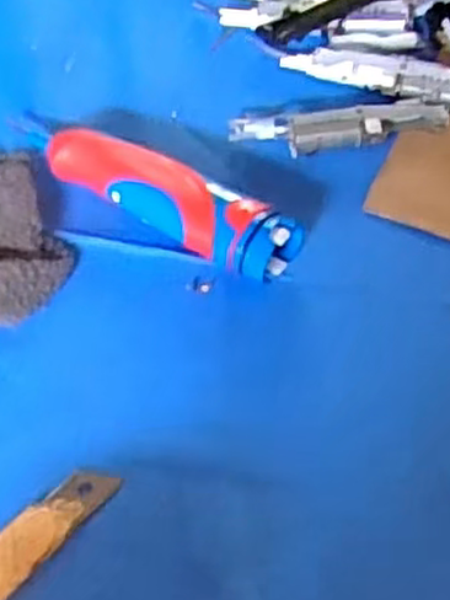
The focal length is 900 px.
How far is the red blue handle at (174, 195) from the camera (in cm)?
41.2
